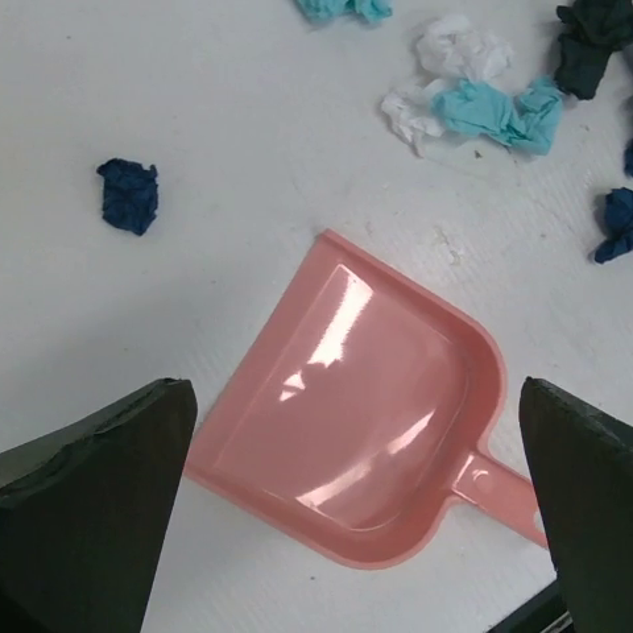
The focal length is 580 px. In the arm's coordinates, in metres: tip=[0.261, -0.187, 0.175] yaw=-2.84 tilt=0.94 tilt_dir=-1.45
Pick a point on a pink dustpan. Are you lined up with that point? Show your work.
Pink dustpan: at (340, 442)
Going straight down, the gripper lands at: (286, 368)
Gap right in the picture: about 0.030 m
Gap up in the picture: about -0.040 m
Picture right, in the arm's axes = (cos(yaw), sin(yaw)) = (cos(-2.84), sin(-2.84)) = (-0.955, -0.297)
Picture up, in the arm's axes = (-sin(yaw), cos(yaw)) = (0.297, -0.955)
Move = gap right * picture right + gap up * picture up = 0.030 * (-0.955, -0.297) + (-0.040) * (0.297, -0.955) = (-0.041, 0.029) m
New position = tip + move = (0.261, -0.187) + (-0.041, 0.029) = (0.220, -0.158) m
Distance to move = sqrt((-0.041)^2 + 0.029^2) = 0.050 m
Lined up (within 0.02 m)? 0.050 >= 0.02, so no
